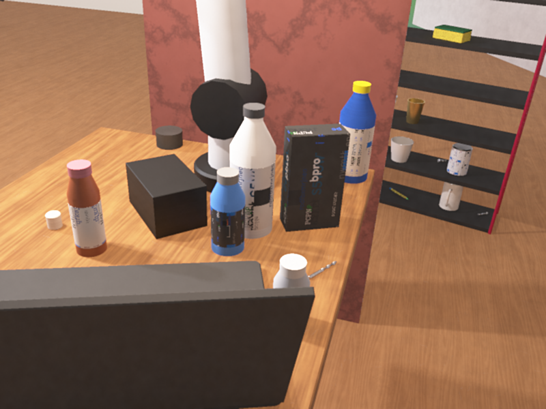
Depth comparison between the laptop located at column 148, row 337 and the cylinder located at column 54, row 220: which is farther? The cylinder.
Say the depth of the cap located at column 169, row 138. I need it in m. 1.054 meters.
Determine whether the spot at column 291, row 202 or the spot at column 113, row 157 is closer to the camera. The spot at column 291, row 202.
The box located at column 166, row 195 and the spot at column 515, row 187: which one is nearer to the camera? The box located at column 166, row 195.
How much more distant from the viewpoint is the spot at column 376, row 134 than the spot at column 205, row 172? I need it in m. 0.343 meters.
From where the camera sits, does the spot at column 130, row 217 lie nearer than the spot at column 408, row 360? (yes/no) Yes.
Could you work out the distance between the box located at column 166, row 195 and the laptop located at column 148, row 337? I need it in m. 0.394 meters.
